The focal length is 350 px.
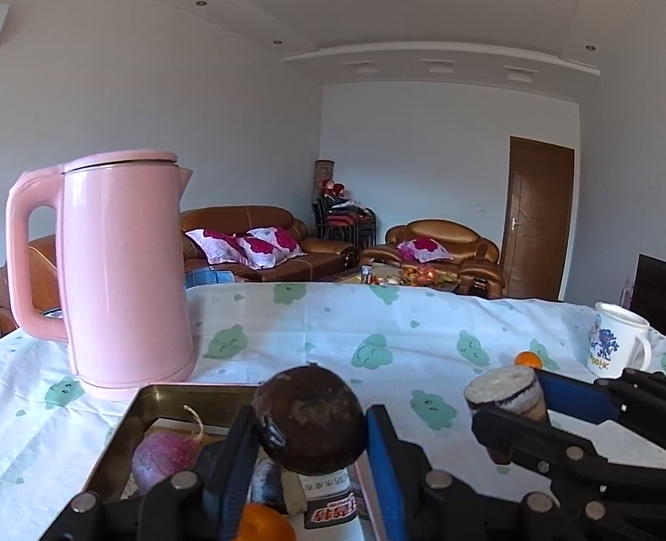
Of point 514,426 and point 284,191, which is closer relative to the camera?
point 514,426

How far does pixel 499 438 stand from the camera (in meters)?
0.12

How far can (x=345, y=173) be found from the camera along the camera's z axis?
4.76 metres

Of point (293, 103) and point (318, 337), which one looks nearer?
point (318, 337)

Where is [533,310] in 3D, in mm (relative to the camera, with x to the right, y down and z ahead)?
(324, 52, 488)

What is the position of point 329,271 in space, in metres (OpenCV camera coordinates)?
(-0.029, 0.008, 3.260)

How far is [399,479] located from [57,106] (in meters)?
2.71

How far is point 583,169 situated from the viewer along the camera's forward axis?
332.4cm

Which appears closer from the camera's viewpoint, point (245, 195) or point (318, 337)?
point (318, 337)

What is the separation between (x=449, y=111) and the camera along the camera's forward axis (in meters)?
4.05

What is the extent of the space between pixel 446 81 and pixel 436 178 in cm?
140.4

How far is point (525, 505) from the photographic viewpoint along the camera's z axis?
0.06 meters

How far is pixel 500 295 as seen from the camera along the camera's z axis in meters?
3.18

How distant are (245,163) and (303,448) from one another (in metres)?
3.74

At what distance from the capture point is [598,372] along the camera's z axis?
380mm

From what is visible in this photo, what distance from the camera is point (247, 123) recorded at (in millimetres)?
3425

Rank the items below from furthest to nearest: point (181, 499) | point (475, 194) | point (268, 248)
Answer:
point (475, 194), point (268, 248), point (181, 499)

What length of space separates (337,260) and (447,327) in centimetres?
298.5

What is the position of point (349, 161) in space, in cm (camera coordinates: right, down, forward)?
(24.4, -154.9, 471.1)

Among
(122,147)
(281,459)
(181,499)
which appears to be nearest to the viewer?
(181,499)

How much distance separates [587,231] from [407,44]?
2892mm

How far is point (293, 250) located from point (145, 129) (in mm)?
1739

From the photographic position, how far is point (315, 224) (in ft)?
15.02
